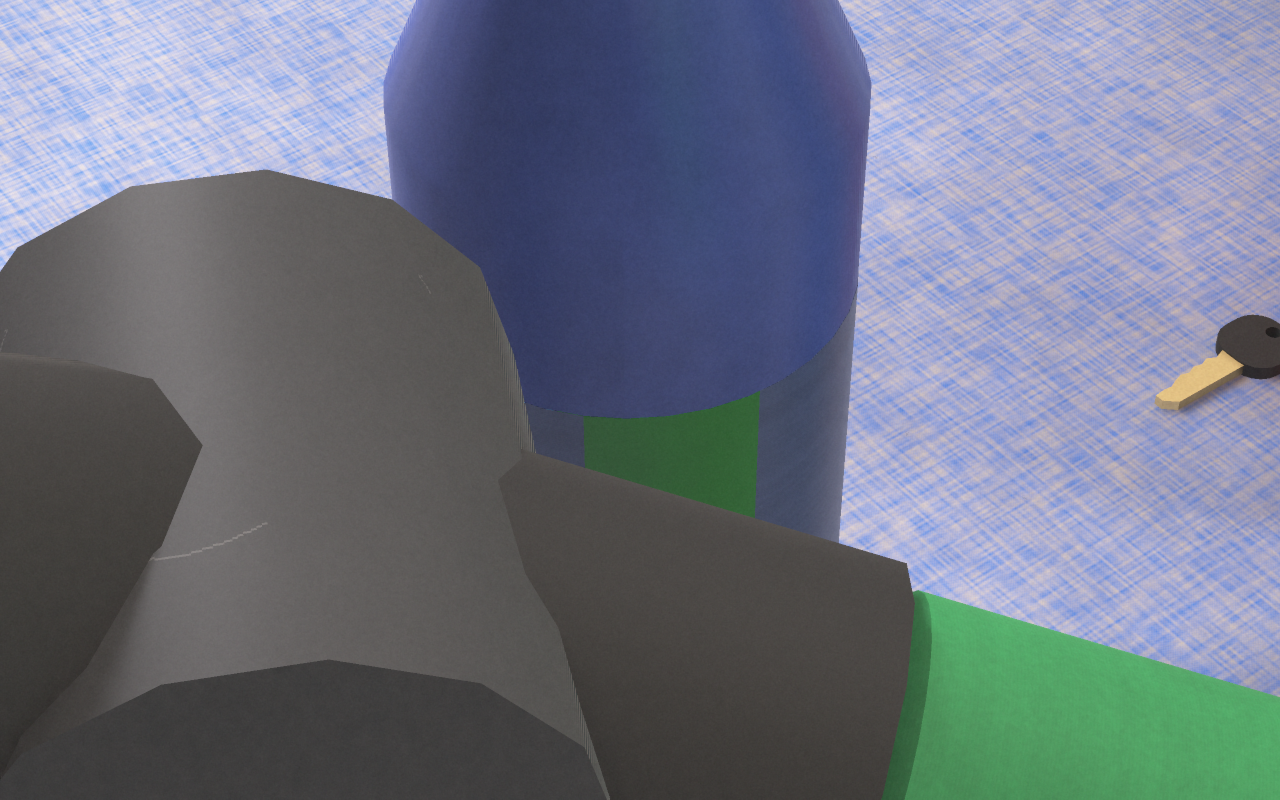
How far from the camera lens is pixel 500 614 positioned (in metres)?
0.25

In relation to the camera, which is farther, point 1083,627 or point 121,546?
point 1083,627

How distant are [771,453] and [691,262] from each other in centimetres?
4.8

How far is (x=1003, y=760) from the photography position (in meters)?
0.27

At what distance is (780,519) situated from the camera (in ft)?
1.35

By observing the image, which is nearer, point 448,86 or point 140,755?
point 140,755

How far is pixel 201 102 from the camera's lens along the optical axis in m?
0.69

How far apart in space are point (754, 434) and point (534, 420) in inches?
1.39

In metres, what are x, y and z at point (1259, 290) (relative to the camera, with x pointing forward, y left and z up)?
(0.633, -0.158, 0.028)

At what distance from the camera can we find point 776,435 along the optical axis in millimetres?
398

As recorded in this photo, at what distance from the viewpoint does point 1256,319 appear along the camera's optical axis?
619 mm

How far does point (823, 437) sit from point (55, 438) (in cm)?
18.8

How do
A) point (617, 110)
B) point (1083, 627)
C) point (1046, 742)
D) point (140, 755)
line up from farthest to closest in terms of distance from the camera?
point (1083, 627) > point (617, 110) > point (1046, 742) > point (140, 755)

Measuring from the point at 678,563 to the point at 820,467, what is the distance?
0.481ft

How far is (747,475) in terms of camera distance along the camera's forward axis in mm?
399

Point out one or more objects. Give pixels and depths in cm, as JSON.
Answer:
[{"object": "key", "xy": [1235, 357], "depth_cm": 60.9}]

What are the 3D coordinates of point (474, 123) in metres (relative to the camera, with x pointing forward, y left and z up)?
(0.361, 0.024, 0.040)

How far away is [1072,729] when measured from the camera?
0.894 ft
